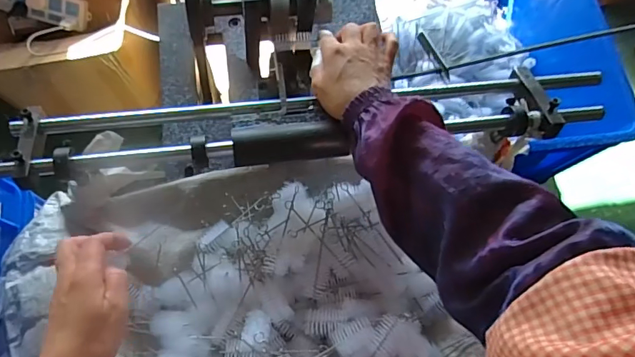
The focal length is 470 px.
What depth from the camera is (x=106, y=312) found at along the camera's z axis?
356mm

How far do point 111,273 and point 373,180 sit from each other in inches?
9.48

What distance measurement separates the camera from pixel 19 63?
101.5 centimetres

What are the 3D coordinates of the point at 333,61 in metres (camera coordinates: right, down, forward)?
(0.015, -0.115, 0.467)

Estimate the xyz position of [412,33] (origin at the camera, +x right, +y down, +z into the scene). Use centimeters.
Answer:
(17.2, -26.7, 89.0)

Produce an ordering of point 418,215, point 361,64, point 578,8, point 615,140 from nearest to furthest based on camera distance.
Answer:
point 418,215 → point 361,64 → point 615,140 → point 578,8

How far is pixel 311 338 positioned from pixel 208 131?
29.1 cm

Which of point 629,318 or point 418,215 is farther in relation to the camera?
point 418,215

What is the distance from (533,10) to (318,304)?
80.6 cm

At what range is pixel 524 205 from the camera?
0.37 meters

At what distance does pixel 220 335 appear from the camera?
0.45m

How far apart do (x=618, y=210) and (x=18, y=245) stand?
137.6 cm

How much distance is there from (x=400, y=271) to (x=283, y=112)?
0.21 meters

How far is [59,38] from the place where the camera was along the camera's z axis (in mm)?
1112

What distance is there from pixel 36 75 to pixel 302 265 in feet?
2.96

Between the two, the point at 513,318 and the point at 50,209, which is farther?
the point at 50,209

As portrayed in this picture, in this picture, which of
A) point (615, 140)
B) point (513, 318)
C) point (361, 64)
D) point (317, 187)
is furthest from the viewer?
point (615, 140)

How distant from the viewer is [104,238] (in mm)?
403

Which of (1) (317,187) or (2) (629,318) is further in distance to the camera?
(1) (317,187)

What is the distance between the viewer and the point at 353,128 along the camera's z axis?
442 mm

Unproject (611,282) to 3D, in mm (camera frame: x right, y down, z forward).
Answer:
(171, 61, 294)

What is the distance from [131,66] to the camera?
1048 millimetres

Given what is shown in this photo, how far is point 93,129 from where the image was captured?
50.9cm
